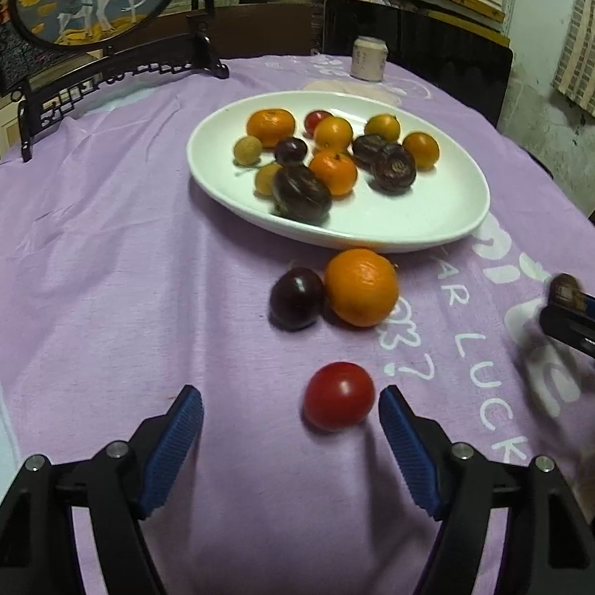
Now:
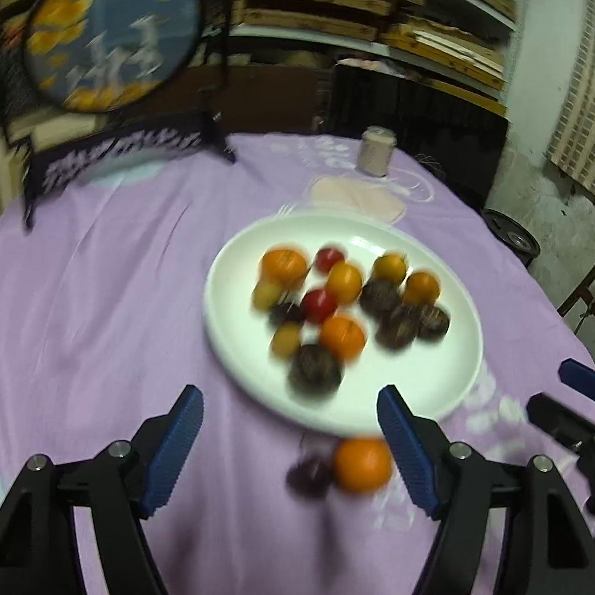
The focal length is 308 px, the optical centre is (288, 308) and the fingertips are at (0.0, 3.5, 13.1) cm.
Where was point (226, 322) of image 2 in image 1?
[210, 170]
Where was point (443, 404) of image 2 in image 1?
[451, 230]
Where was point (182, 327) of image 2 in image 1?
[168, 185]
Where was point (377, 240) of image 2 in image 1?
[369, 108]
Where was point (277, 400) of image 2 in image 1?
[262, 217]
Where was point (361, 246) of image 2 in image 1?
[352, 113]
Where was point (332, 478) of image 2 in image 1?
[323, 300]
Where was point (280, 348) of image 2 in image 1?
[265, 180]
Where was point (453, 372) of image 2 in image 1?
[459, 208]
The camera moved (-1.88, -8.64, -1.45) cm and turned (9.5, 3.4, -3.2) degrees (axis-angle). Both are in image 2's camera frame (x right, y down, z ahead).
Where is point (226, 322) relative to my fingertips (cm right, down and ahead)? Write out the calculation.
Match in image 1: (210, 170)
Lens distortion: too large to triangulate
Estimated depth ≈ 23.9 cm
Right of the camera = (x − centre x) × depth ÷ focal length = (226 − 288) × 23.9 ÷ 308 = -4.8 cm
Down from the camera = (y − centre y) × depth ÷ focal length = (322 − 308) × 23.9 ÷ 308 = 1.1 cm
From the fingertips = (right, down, depth) − fingertips = (-4.8, 1.1, 23.9) − (0.0, 3.5, 13.1) = (-4.8, -2.4, 10.8) cm
Between the fingers? no
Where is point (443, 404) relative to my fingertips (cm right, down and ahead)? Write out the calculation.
Match in image 1: (451, 230)
Lens distortion: too large to triangulate
Estimated depth ≈ 20.1 cm
Right of the camera ≈ 11.5 cm
Down from the camera ≈ 7.2 cm
From the fingertips = (right, down, depth) − fingertips = (11.5, 7.2, 20.1) − (0.0, 3.5, 13.1) = (11.5, 3.7, 7.0) cm
Between the fingers? no
